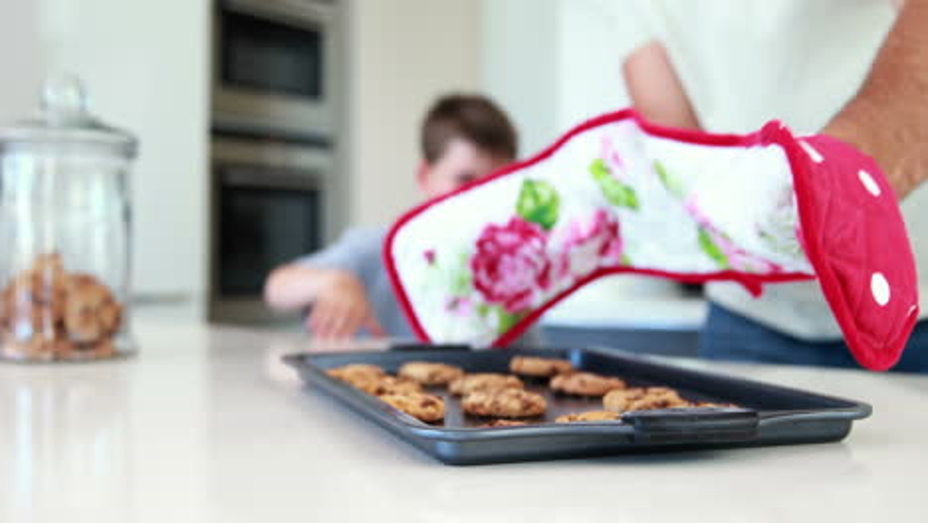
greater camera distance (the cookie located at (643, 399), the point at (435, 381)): The point at (435, 381).
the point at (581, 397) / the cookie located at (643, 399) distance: 0.12 m.
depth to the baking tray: 0.96 m.
